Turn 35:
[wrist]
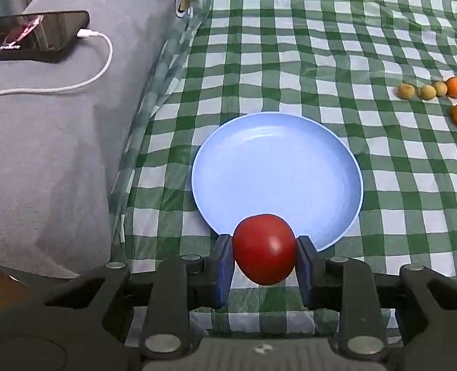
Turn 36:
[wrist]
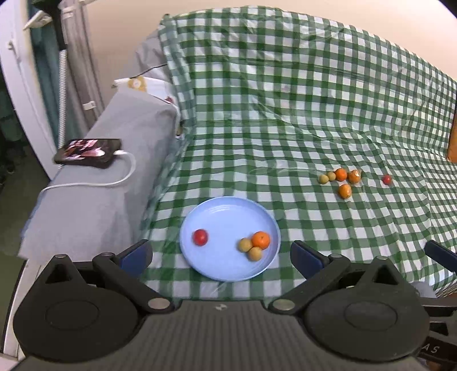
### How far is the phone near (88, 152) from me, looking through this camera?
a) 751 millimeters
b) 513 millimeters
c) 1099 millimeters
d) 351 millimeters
d

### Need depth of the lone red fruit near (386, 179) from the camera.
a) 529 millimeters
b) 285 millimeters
a

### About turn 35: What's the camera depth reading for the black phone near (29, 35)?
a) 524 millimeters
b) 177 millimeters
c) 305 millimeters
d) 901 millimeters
c

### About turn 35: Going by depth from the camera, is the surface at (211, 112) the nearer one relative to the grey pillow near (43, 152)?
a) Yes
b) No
b

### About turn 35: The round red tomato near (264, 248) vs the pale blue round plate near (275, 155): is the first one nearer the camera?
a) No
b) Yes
b

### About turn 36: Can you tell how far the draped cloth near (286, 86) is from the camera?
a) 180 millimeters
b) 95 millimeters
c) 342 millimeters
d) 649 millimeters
d

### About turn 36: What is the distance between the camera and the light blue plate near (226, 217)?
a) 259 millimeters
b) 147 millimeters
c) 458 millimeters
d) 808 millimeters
c

